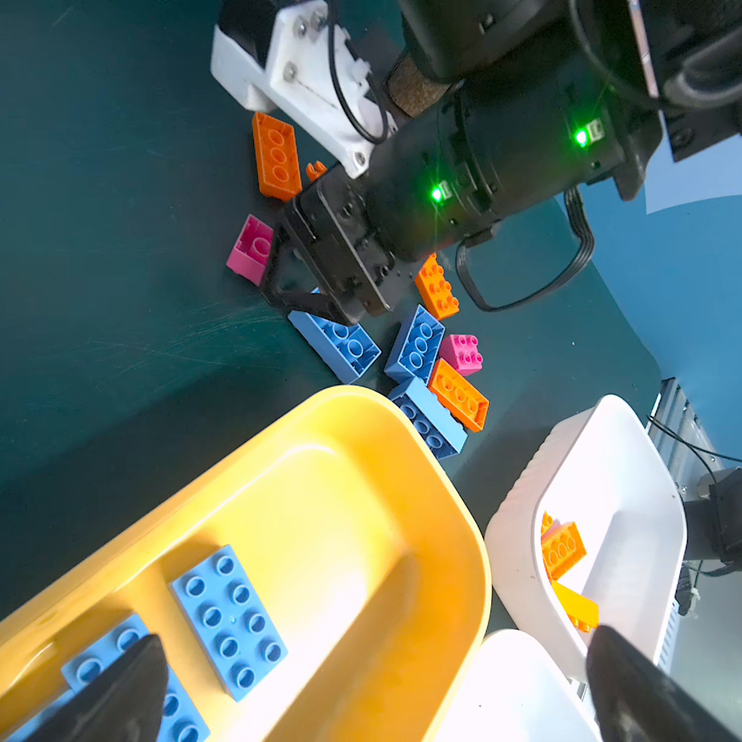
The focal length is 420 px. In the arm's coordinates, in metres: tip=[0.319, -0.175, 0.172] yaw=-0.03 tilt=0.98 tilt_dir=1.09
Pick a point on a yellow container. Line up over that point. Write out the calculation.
Yellow container: pixel (332, 501)
Where the gripper would land: (214, 618)
Gap right in the picture ≈ 0.072 m
Gap up in the picture ≈ 0.062 m
Picture right, in the arm's axes = (cos(yaw), sin(yaw)) = (cos(-0.03), sin(-0.03)) = (1.000, -0.030)
Picture up, in the arm's axes = (-sin(yaw), cos(yaw)) = (0.030, 1.000)
Move = gap right · picture right + gap up · picture up = 0.072 · (1.000, -0.030) + 0.062 · (0.030, 1.000) = (0.074, 0.060) m
New position = tip + move = (0.319, -0.175) + (0.074, 0.060) = (0.393, -0.115) m
Distance to move = √(0.074² + 0.060²) = 0.095 m
Lined up already (within 0.02 m)? 0.095 ≥ 0.02, so no
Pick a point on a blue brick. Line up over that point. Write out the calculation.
Blue brick: pixel (221, 604)
Where the gripper would land: (214, 618)
Gap right in the picture ≈ 0.003 m
Gap up in the picture ≈ 0.005 m
Picture right, in the arm's axes = (cos(yaw), sin(yaw)) = (cos(-0.03), sin(-0.03)) = (1.000, -0.030)
Picture up, in the arm's axes = (-sin(yaw), cos(yaw)) = (0.030, 1.000)
Move = gap right · picture right + gap up · picture up = 0.003 · (1.000, -0.030) + 0.005 · (0.030, 1.000) = (0.003, 0.005) m
New position = tip + move = (0.319, -0.175) + (0.003, 0.005) = (0.322, -0.170) m
Distance to move = √(0.003² + 0.005²) = 0.006 m
Lined up already (within 0.02 m)? 0.006 < 0.02, so yes
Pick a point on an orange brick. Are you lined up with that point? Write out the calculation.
Orange brick: pixel (279, 174)
Where the gripper would land: (214, 618)
Gap right in the picture ≈ 0.011 m
Gap up in the picture ≈ 0.289 m
Picture right, in the arm's axes = (cos(yaw), sin(yaw)) = (cos(-0.03), sin(-0.03)) = (1.000, -0.030)
Picture up, in the arm's axes = (-sin(yaw), cos(yaw)) = (0.030, 1.000)
Move = gap right · picture right + gap up · picture up = 0.011 · (1.000, -0.030) + 0.289 · (0.030, 1.000) = (0.020, 0.289) m
New position = tip + move = (0.319, -0.175) + (0.020, 0.289) = (0.339, 0.114) m
Distance to move = √(0.020² + 0.289²) = 0.290 m
Lined up (within 0.02 m)? 0.290 ≥ 0.02, so no
